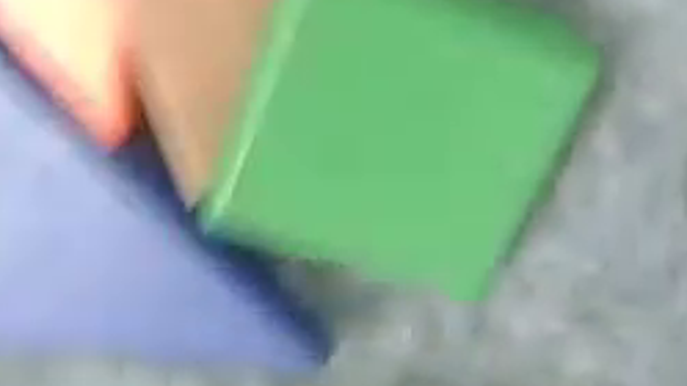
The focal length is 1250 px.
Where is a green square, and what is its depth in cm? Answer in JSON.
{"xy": [412, 106], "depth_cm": 13.8}
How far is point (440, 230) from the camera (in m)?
0.147
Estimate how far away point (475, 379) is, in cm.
16.7
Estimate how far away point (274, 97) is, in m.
0.135
